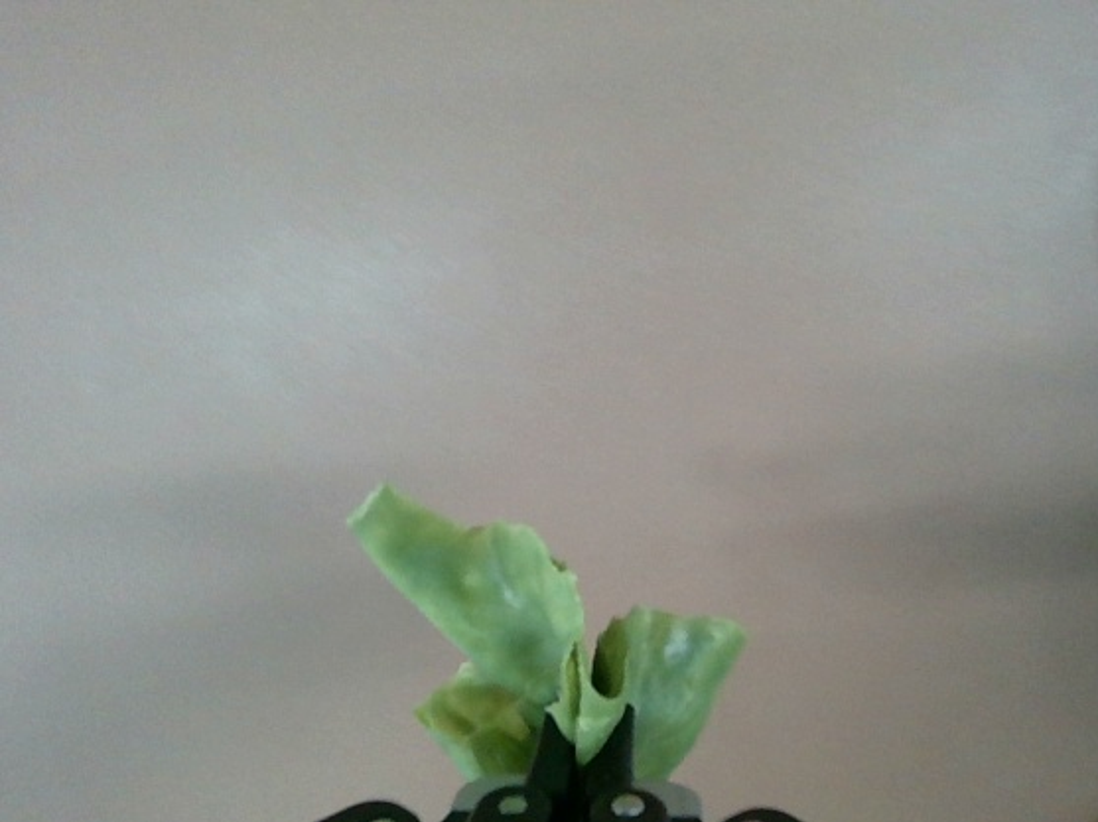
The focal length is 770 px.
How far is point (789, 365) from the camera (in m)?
0.371
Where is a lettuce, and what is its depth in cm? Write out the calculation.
Position in the image: (487, 586)
Edges: (460, 769), (556, 560)
Size in the image = sqrt((556 - 460)^2 + (769 - 560)^2) = 230 px
True size: about 5.0 cm
Depth = focal length * true size / size in the image = 770 * 5.0 / 230 = 16.7 cm
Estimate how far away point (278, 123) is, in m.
0.362
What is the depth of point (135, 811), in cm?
44.6
